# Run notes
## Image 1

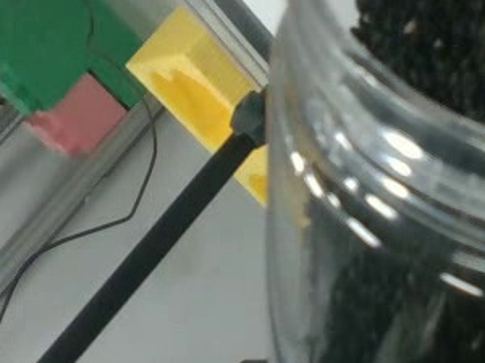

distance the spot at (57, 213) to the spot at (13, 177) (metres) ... 0.56
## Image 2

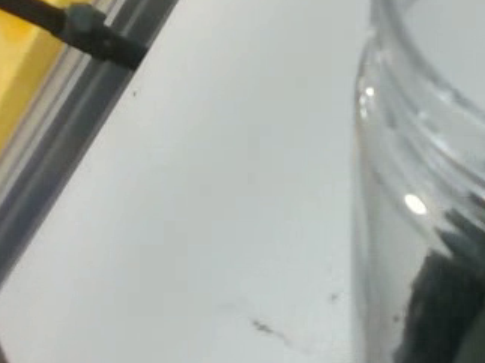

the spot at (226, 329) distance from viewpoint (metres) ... 0.60
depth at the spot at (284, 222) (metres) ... 0.59
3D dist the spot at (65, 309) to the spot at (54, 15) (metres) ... 0.23
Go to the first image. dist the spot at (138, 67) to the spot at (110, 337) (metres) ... 0.84
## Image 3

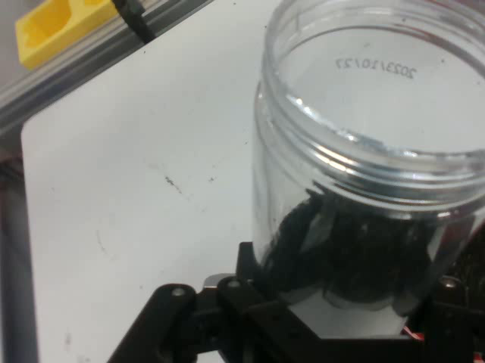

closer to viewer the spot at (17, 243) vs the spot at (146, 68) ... spot at (146, 68)
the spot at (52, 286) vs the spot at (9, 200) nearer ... spot at (52, 286)
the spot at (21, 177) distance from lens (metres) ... 1.02
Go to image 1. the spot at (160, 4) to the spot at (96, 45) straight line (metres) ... 0.22
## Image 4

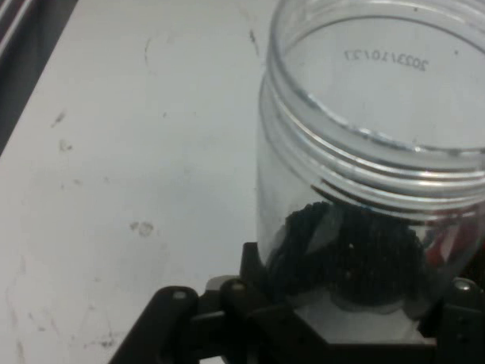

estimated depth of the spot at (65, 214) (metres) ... 0.42
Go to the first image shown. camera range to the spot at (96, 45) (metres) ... 2.33
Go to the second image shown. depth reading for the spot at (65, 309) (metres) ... 0.74
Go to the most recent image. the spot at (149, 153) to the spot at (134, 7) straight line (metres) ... 0.21
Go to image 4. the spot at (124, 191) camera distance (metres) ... 0.43
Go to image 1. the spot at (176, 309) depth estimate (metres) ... 1.61
